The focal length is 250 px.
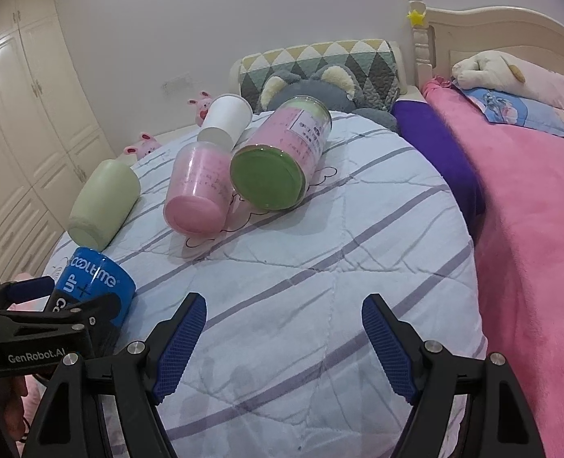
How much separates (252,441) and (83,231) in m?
0.264

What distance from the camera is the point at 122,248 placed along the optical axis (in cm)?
23.7

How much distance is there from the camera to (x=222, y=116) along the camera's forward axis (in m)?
0.313

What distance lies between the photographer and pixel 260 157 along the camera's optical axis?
0.181 metres

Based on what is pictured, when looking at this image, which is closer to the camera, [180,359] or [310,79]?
[180,359]

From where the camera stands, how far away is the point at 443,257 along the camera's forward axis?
0.141 metres

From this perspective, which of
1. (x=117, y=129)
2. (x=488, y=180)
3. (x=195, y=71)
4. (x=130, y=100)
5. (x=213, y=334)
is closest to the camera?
(x=213, y=334)

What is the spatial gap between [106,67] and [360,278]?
1953mm

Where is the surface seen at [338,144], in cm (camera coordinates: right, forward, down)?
(6.6, 27.8, -9.9)

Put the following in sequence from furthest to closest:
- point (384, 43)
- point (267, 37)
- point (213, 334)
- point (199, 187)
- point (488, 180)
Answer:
point (267, 37), point (384, 43), point (488, 180), point (199, 187), point (213, 334)

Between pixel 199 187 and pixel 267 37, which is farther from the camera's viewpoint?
pixel 267 37

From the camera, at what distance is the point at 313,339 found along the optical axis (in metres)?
0.127

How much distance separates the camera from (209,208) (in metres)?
0.190

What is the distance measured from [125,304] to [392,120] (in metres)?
0.790

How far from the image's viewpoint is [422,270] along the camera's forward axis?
5.47 inches

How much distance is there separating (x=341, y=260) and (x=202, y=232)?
11.7 centimetres

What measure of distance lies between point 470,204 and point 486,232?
0.067m

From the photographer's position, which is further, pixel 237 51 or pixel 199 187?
pixel 237 51

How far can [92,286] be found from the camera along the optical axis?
0.137m

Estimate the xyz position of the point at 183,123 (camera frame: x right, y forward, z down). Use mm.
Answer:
(-619, 1400, -665)

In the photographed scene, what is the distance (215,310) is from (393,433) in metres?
0.130

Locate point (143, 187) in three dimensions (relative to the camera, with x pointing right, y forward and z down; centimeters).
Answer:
(-20.9, 33.4, -6.4)

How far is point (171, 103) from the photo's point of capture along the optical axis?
129.6 centimetres
